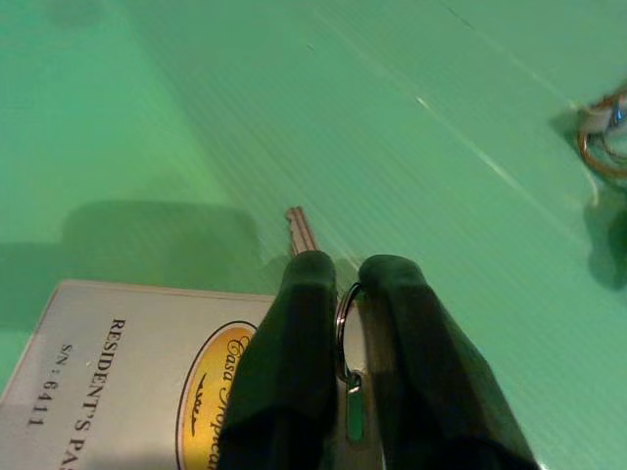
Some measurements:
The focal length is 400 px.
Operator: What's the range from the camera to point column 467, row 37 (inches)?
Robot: Around 6.2 inches.
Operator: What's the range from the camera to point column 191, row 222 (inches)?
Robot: Around 4.6 inches.
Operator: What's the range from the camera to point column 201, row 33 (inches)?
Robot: Around 5.7 inches.
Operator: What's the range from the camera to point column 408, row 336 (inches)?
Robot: Around 2.7 inches.
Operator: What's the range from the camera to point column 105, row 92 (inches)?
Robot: Around 5.1 inches.
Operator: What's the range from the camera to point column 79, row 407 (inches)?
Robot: Around 3.3 inches.
